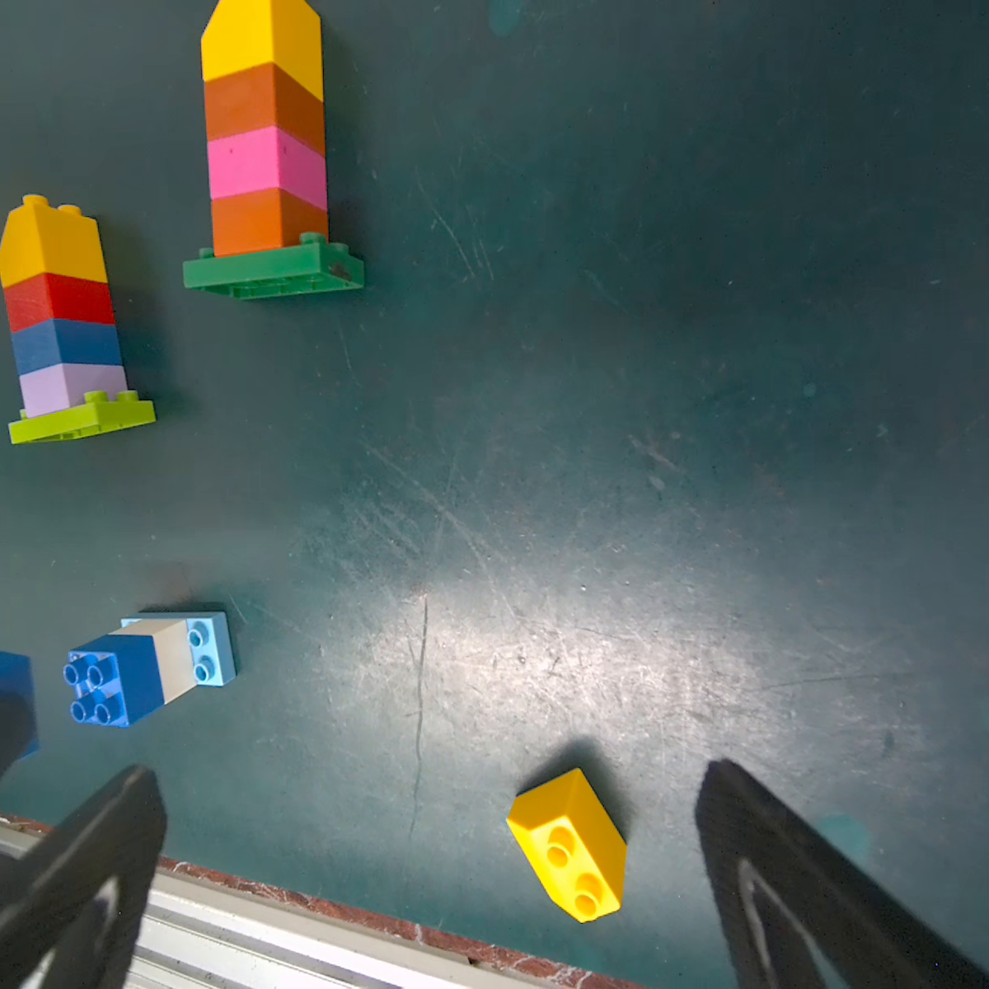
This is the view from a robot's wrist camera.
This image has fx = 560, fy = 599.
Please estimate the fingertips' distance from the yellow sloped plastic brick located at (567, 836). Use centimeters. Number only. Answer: 12.0
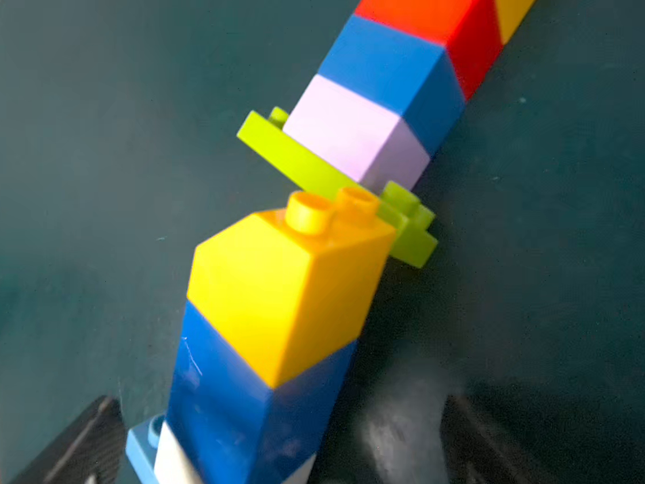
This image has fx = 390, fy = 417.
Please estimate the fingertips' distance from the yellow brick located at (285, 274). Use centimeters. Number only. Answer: 4.2
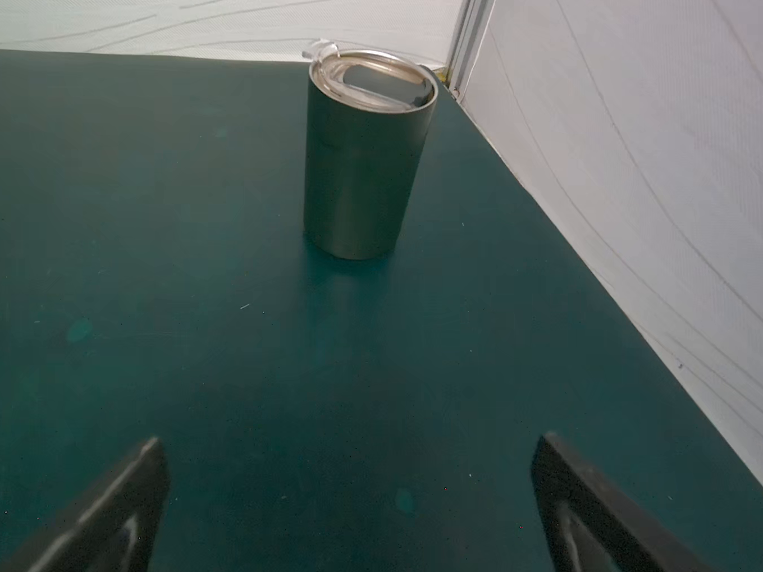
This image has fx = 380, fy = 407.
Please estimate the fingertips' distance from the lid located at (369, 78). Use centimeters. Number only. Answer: 21.7
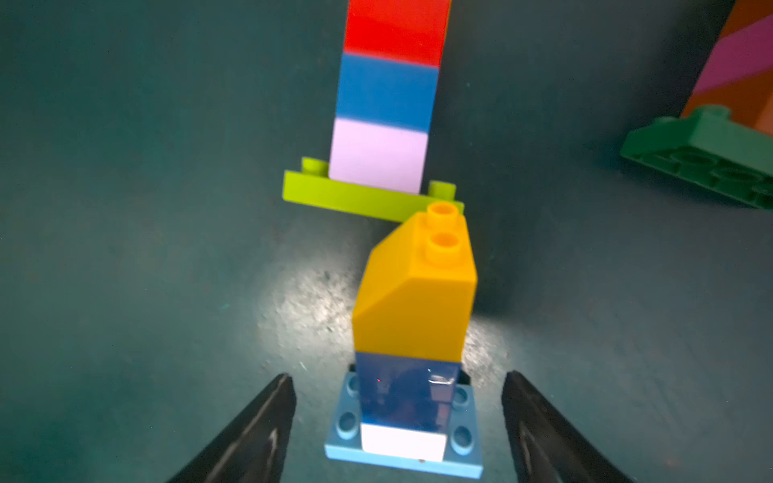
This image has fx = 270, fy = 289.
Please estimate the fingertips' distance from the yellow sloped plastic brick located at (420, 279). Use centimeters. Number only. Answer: 5.1
